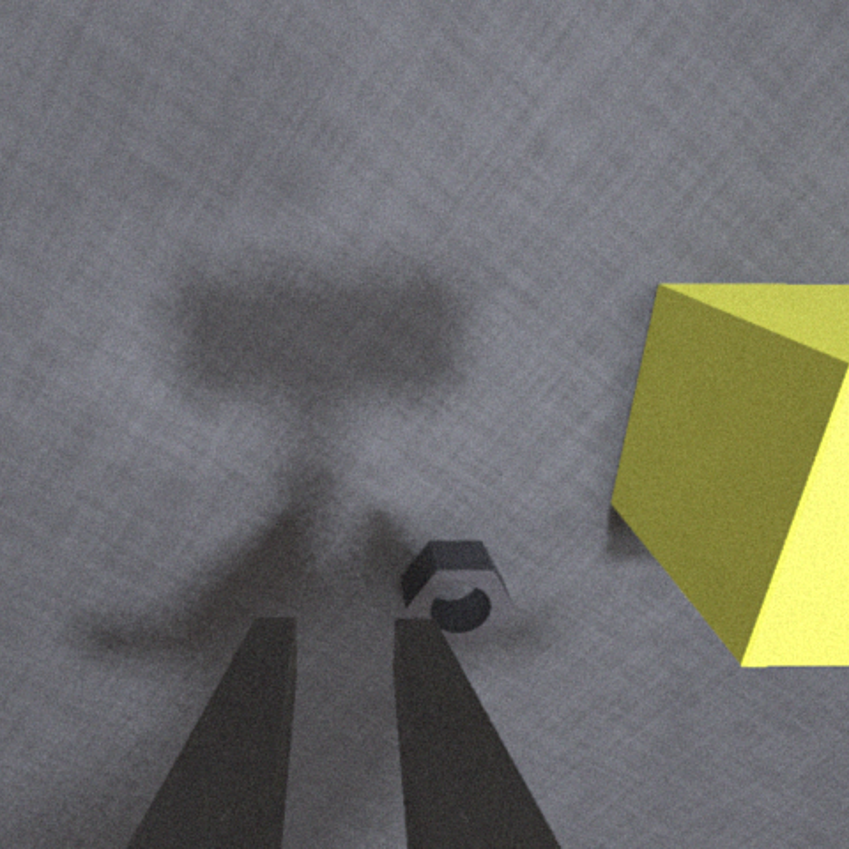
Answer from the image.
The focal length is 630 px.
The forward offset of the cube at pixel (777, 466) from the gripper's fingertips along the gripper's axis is 1.8 centimetres.
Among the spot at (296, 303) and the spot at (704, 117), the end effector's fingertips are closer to the spot at (296, 303).
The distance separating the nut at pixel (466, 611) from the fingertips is 8.6 centimetres.
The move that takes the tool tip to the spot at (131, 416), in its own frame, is 5.4 centimetres to the left, 1.3 centimetres up and 6.5 centimetres forward.
